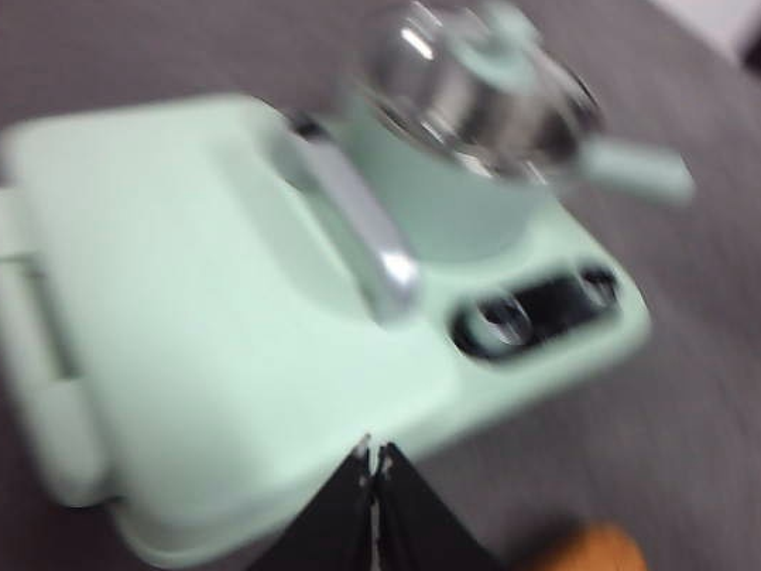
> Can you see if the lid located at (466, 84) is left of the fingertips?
No
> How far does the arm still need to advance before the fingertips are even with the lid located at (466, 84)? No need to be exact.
12 in
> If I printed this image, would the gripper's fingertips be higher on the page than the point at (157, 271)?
No
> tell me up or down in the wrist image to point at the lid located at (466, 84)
Up
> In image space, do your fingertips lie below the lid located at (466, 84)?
Yes
